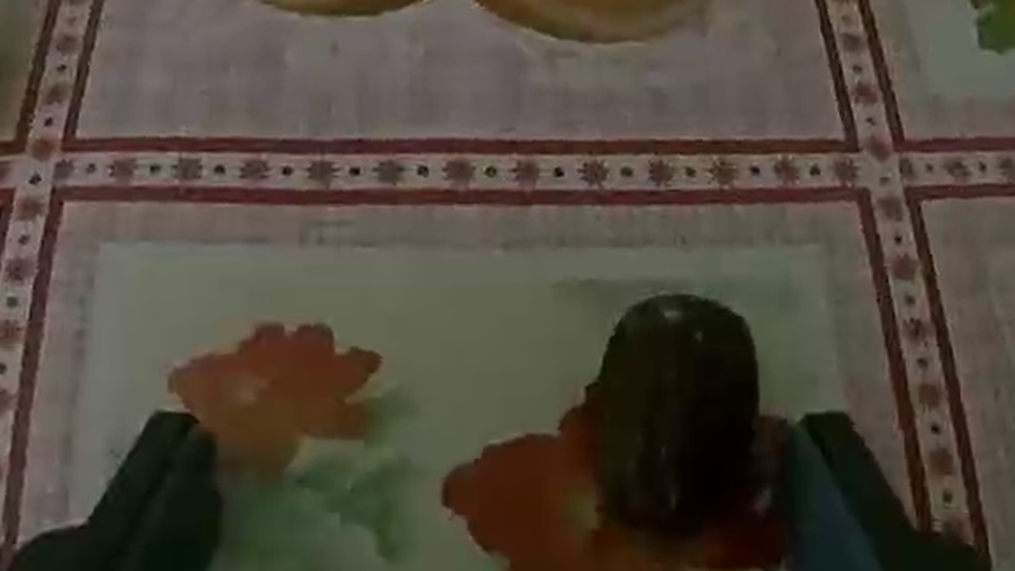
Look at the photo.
The maximum extent of the small dark brown oval fruit is roughly three centimetres.
To fit around the small dark brown oval fruit, the fingers should spread two centimetres.
The depth of the small dark brown oval fruit is twelve centimetres.
